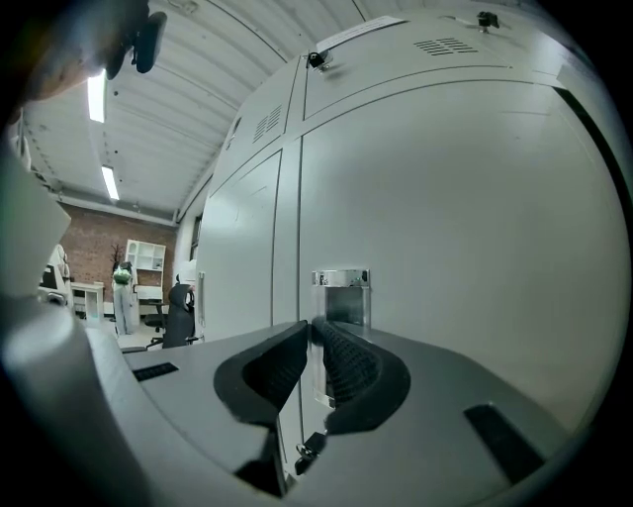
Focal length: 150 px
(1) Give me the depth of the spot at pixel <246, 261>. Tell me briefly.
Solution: Depth: 162 millimeters.
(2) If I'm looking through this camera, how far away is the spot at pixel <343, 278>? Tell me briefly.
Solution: It's 107 millimeters away.
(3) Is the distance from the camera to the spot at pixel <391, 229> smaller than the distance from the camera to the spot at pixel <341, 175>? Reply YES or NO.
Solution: YES
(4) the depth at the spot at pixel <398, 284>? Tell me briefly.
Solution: Around 76 millimeters.
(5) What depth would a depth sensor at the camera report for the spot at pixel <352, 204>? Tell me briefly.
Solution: 98 millimeters, roughly.
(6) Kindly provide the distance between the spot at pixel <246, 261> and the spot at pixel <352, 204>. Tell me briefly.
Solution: Just about 131 millimeters.
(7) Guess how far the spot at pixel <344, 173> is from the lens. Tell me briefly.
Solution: 106 millimeters, roughly.
